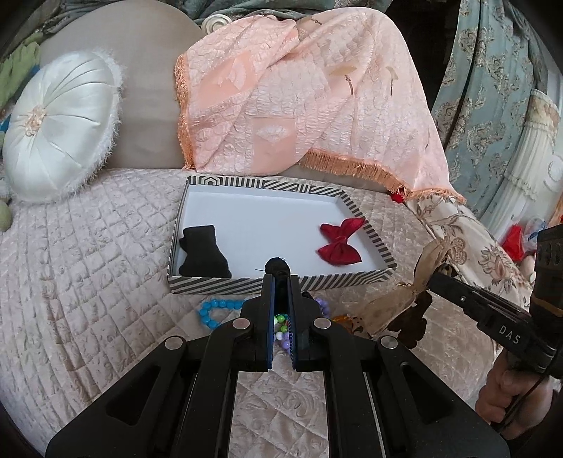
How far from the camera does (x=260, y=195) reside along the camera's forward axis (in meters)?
0.423

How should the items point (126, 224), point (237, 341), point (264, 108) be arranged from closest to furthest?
point (237, 341)
point (126, 224)
point (264, 108)

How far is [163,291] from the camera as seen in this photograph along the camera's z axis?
0.228 metres

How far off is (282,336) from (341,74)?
1.905 feet

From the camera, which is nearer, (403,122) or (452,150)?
(403,122)

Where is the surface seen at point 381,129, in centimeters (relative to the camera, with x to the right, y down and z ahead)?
(28.3, -27.9, 50.2)

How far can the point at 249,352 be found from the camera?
6.7cm

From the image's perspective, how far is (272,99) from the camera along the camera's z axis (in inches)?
16.86

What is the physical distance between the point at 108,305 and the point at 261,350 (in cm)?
23.4

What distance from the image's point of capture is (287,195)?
0.439 m

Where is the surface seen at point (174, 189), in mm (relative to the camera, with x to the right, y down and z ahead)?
(-207, -83, 391)

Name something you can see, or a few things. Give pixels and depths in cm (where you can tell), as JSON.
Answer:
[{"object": "round white satin cushion", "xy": [60, 127]}, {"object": "grey headboard", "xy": [141, 88], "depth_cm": 35.4}, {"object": "red bow", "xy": [340, 243], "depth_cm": 34.5}, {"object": "striped gift box", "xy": [352, 277], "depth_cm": 28.0}, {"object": "quilted bed cover", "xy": [88, 264]}, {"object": "peach fringed throw", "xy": [299, 99], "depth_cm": 43.7}]

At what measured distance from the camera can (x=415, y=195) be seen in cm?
63.6

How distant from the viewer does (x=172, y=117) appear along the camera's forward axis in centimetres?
41.7

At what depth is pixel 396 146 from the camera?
542 millimetres

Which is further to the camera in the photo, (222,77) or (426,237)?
(426,237)

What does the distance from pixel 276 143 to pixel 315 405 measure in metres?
0.483

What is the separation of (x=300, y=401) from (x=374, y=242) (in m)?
0.288
